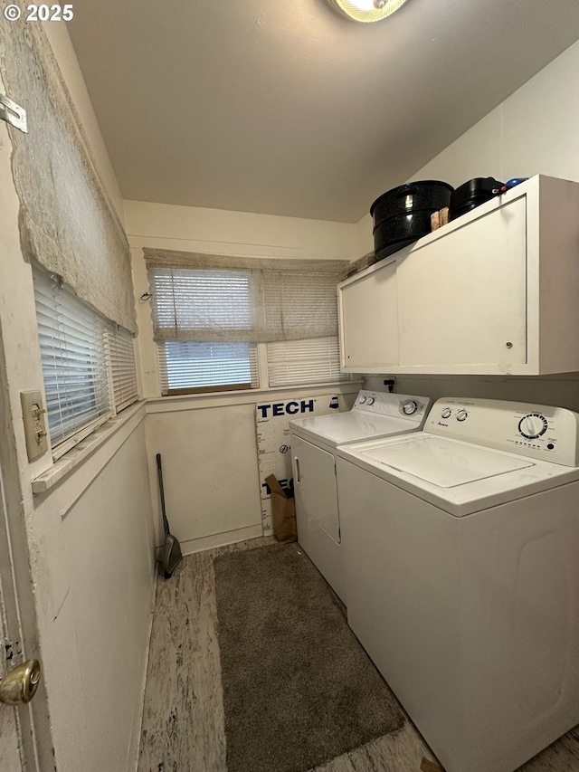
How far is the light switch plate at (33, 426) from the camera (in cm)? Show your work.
Opposite edges: (31, 391), (39, 458)
Physical size ≈ 12.8 cm
Size in pixels = √((39 - 31)² + (458 - 391)²) = 67 px
Focal length ≈ 280 px
Depth = focal length × physical size / size in pixels = 280 × 12.8 / 67 = 53.5 cm
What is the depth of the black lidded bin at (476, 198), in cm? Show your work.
Opposite edges: (448, 214), (503, 184)
Physical size ≈ 27.8 cm
Size in pixels = √((503 - 448)² + (214 - 184)²) = 63 px
Depth = focal length × physical size / size in pixels = 280 × 27.8 / 63 = 123.6 cm
